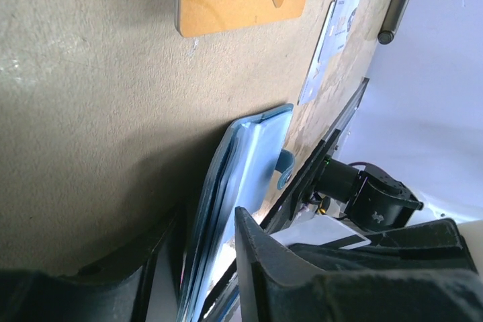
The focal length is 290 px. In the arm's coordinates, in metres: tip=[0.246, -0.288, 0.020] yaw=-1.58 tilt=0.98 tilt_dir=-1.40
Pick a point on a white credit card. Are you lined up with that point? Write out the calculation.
White credit card: at (322, 231)
Going straight down, the gripper lands at: (209, 210)
Offset right in the image ≈ 0.074 m
Offset up in the image ≈ -0.061 m
Image right, in the arm's axes = (cos(yaw), sin(yaw)) = (cos(-1.58), sin(-1.58)) = (-0.009, -1.000)
Image up, in the arm's axes = (-sin(yaw), cos(yaw)) = (1.000, -0.009)
Move = offset right * image right + offset up * image up = 0.074 * (-0.009, -1.000) + (-0.061) * (1.000, -0.009) = (-0.062, -0.073) m
New position = tip + move = (0.246, -0.288) + (-0.062, -0.073) = (0.184, -0.361) m
Length of the move = sqrt((-0.062)^2 + (-0.073)^2) = 0.096 m
Lined up (within 0.02 m)? 0.096 >= 0.02, so no
